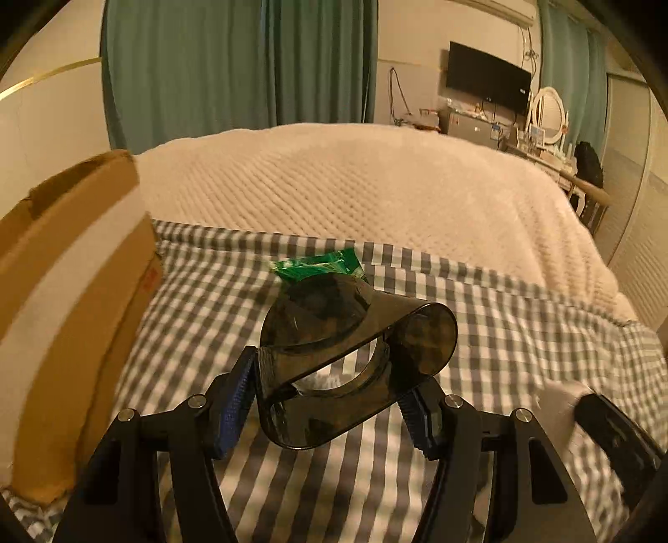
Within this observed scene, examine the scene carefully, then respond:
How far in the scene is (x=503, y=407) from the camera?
14.1cm

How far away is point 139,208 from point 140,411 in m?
0.17

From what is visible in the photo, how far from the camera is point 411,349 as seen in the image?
0.335 ft

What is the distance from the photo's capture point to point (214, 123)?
1.23 meters

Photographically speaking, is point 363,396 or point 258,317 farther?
point 258,317

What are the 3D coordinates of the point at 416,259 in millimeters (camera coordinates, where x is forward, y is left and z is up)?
(224, -85, 24)

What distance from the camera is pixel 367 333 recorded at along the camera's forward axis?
0.286 feet

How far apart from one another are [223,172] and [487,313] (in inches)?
14.80

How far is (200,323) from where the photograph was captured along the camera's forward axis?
0.19 meters

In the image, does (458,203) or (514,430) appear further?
(458,203)

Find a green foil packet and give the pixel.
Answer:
(322, 267)

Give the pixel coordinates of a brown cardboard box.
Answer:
[75, 301]

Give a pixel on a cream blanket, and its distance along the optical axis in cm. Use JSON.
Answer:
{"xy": [355, 188], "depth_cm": 28.4}

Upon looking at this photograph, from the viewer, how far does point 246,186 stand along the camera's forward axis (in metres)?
0.31

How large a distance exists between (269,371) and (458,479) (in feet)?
0.25

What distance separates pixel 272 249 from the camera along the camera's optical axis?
0.25 metres

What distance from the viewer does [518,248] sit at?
24.8cm

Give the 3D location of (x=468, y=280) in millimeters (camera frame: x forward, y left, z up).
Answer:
(211, -134, 5)

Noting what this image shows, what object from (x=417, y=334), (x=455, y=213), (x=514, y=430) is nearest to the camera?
(x=514, y=430)

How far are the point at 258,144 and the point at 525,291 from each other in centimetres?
43.7
